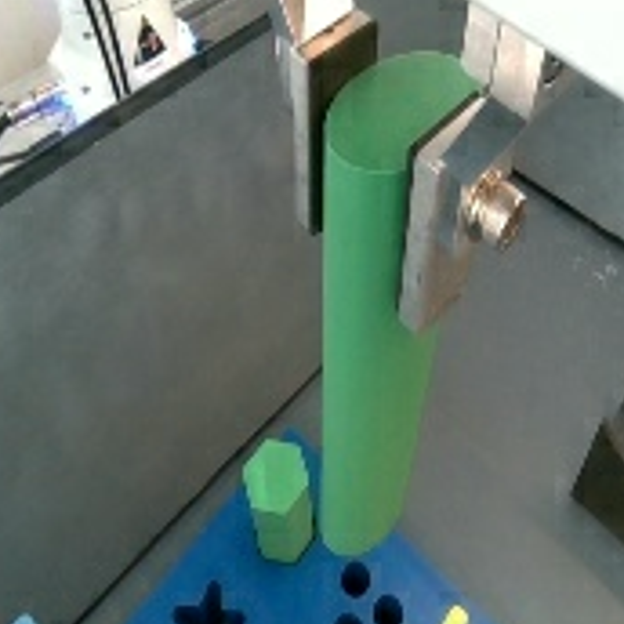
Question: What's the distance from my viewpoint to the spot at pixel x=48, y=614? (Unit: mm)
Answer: 394 millimeters or so.

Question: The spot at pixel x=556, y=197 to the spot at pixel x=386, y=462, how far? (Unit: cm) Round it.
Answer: approx 50 centimeters

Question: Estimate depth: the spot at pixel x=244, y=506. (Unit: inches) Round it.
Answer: 15 inches.

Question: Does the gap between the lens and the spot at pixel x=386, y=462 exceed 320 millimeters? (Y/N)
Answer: N

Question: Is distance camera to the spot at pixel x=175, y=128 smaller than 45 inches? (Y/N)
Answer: Y

